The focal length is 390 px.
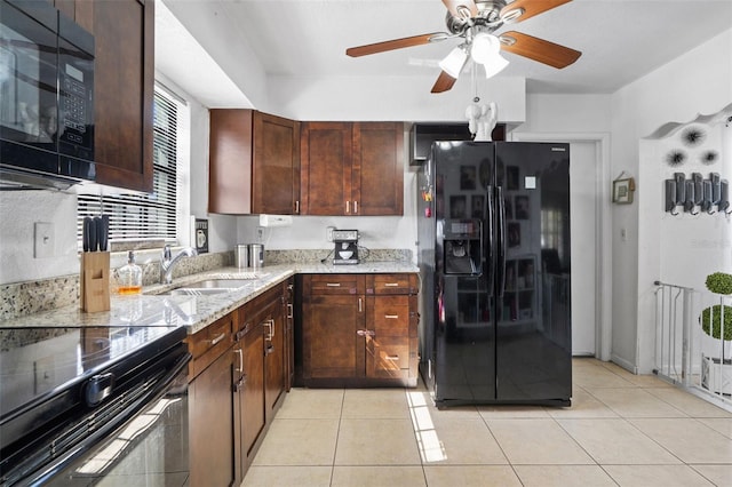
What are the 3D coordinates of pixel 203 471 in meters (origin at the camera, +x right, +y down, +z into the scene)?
(-0.58, 0.81, 1.40)

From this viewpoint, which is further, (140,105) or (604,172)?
(604,172)

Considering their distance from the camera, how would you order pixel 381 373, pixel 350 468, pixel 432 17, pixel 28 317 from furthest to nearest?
pixel 381 373
pixel 432 17
pixel 350 468
pixel 28 317

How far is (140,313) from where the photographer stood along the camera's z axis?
142 cm

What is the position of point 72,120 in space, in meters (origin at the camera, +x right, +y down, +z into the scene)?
(-0.79, -0.33, 1.06)

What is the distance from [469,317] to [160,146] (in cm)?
234

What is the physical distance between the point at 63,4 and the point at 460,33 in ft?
5.16

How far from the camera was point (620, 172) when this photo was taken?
3.62m

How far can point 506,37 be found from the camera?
1853 mm

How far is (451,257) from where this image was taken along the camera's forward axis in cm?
273

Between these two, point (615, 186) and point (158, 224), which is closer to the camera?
point (158, 224)

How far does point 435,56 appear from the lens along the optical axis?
3.04 metres

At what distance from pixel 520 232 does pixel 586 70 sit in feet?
5.43

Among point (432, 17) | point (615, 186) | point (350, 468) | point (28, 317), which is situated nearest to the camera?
point (28, 317)

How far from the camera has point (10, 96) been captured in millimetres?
868

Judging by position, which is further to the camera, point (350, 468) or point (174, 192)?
point (174, 192)

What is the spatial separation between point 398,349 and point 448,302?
0.62 m

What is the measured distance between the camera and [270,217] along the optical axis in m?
3.20

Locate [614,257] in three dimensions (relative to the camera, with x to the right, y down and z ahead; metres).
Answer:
(2.34, 0.13, 3.71)

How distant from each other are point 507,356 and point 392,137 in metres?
1.99

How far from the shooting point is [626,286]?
140 inches

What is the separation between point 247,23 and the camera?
2576 millimetres

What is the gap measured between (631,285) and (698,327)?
60 centimetres
